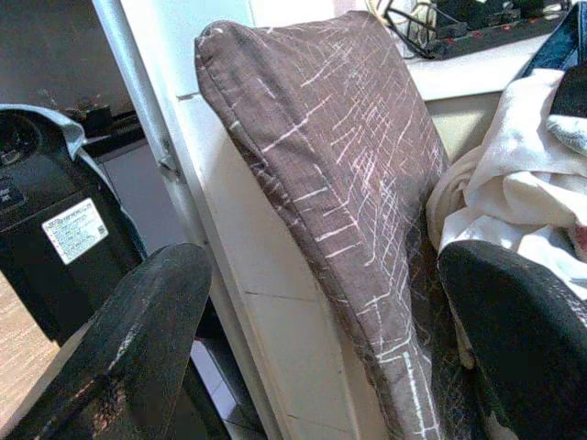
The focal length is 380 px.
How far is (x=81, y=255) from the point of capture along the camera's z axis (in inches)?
14.56

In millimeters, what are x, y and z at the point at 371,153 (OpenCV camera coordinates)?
(67, -60, 333)

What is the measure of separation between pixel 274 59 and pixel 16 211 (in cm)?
26.0

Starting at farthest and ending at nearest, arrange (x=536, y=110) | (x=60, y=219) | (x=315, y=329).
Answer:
(x=315, y=329) > (x=60, y=219) > (x=536, y=110)

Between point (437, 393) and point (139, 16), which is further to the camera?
point (139, 16)

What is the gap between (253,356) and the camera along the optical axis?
0.60 meters

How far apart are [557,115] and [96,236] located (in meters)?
0.41

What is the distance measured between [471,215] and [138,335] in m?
0.27

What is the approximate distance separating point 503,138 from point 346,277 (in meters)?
0.15

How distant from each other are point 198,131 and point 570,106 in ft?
1.14

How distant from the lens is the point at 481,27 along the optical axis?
61.4 cm

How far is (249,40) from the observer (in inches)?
9.08

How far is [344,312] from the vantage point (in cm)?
29.0

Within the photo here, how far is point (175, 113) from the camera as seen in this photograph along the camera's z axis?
421 mm

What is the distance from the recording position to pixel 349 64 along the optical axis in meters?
0.36

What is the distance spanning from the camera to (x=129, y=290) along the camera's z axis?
0.07 metres

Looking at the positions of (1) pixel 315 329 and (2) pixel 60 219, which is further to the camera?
(1) pixel 315 329

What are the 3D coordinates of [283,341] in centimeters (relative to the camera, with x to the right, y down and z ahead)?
(-1.8, 17.8, 55.7)

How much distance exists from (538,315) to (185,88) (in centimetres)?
41.1

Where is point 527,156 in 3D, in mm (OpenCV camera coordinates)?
(153, -43, 246)

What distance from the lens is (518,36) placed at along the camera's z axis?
1.906 feet

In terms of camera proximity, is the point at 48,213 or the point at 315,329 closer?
the point at 48,213

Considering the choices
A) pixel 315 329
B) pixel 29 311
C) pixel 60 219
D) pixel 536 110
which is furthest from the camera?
pixel 315 329
